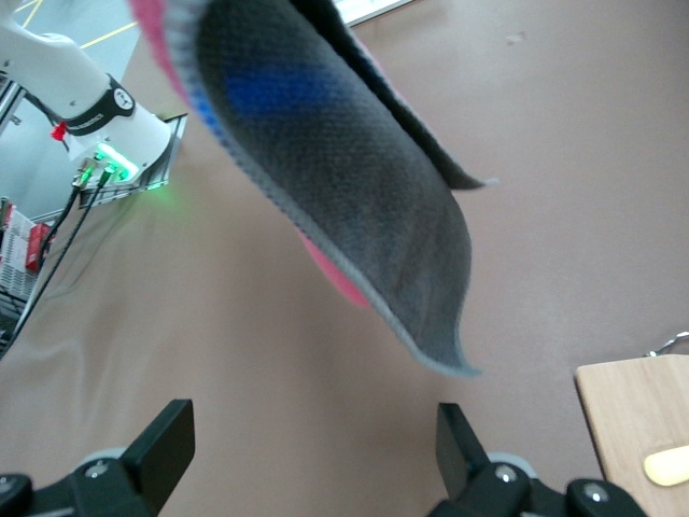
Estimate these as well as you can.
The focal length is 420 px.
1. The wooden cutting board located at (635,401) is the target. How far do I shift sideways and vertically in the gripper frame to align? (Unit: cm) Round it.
right 26 centimeters, then down 8 centimeters
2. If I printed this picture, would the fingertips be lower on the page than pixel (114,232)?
yes
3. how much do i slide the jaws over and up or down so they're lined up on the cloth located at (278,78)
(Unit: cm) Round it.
left 1 centimeter, up 11 centimeters
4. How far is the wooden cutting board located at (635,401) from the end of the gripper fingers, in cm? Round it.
approx. 33 centimeters
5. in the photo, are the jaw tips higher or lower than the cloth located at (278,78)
lower
